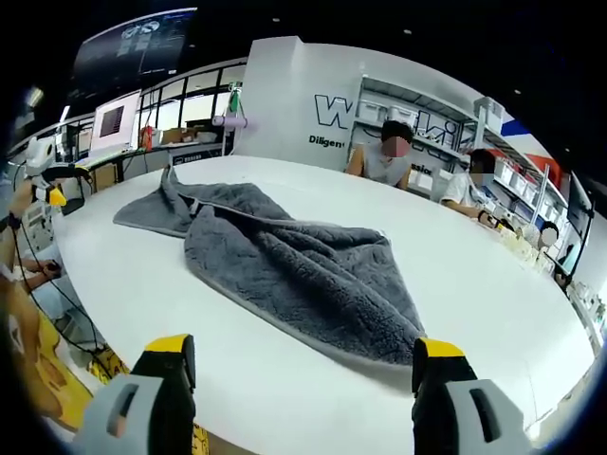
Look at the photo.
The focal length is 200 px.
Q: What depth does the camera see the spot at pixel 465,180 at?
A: 1.30 metres.
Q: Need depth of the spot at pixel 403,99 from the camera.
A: 2.10 metres.
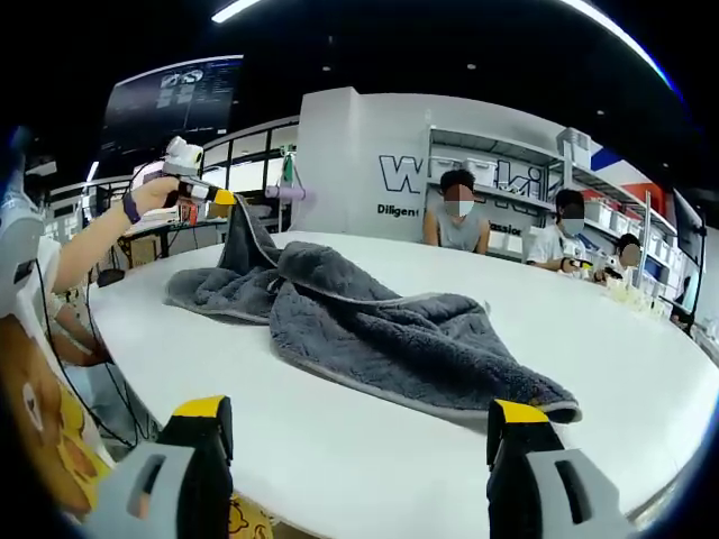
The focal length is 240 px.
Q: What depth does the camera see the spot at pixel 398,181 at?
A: 3.14 metres.
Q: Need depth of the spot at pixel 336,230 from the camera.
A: 3.42 metres.
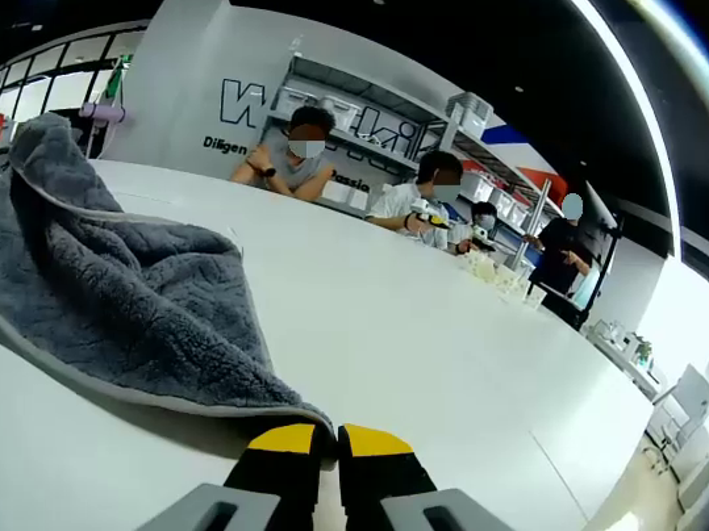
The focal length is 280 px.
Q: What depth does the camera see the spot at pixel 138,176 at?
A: 0.61 metres.
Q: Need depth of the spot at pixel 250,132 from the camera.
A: 2.83 metres.
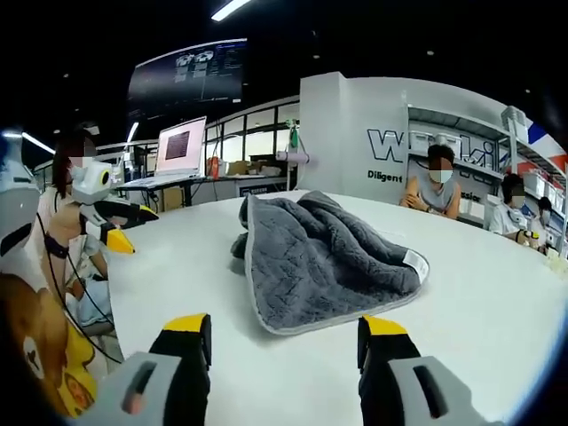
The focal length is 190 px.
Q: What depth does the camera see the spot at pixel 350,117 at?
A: 2.81 metres.
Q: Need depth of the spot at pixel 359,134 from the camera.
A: 2.82 metres.
